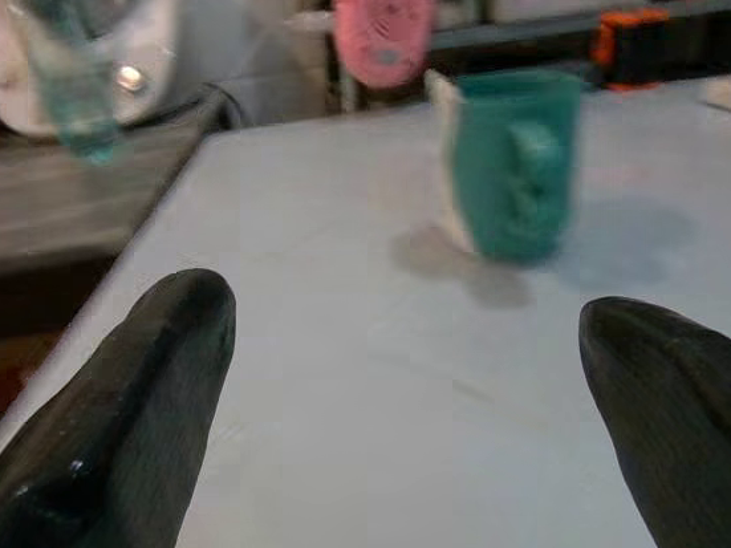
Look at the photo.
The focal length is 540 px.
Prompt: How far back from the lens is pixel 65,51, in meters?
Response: Depth: 0.606 m.

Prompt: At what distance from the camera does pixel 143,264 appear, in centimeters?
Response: Estimated at 38.7 cm.

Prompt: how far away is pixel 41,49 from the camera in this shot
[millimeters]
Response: I'd say 598 mm.

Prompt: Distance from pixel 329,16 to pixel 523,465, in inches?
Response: Best guess: 29.0 in.

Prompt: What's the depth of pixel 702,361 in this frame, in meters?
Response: 0.070 m.

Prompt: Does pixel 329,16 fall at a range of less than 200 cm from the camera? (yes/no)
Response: yes

